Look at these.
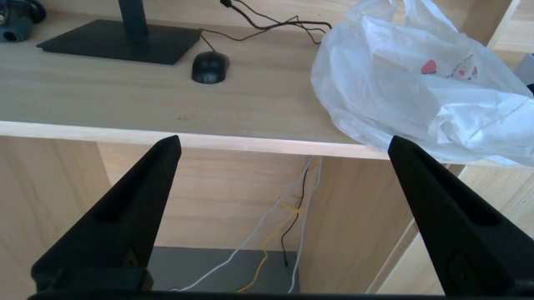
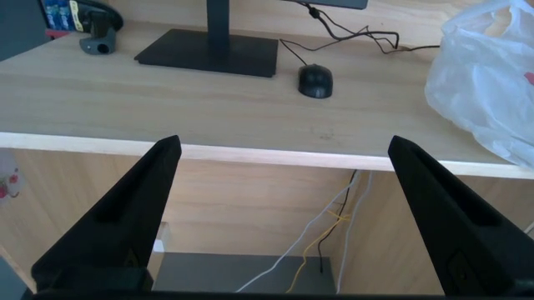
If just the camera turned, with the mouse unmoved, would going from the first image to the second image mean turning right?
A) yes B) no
B
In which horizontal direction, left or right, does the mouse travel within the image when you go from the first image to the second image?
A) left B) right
B
